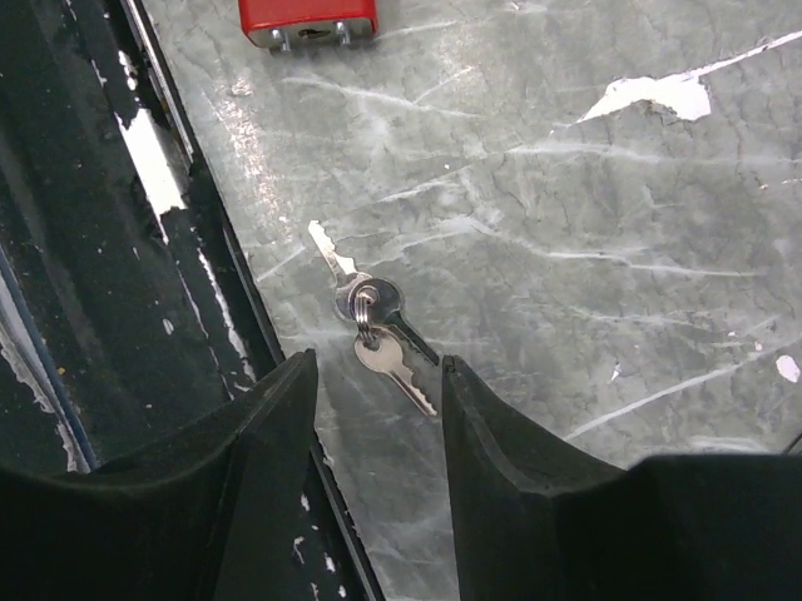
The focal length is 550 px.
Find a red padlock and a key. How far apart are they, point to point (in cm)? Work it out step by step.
Red padlock: pixel (337, 25), depth: about 13.3 cm
Key: pixel (381, 357), depth: about 16.0 cm
Offset across the image: about 8.5 cm
Depth offset = 16.0 - 13.3 = 2.7 cm
Straight-line distance = sqrt(offset across the image^2 + depth offset^2) = sqrt(8.5^2 + 2.7^2) = 8.9 cm
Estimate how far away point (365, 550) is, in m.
0.170
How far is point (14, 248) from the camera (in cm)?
16.3
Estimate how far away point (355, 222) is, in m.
0.155
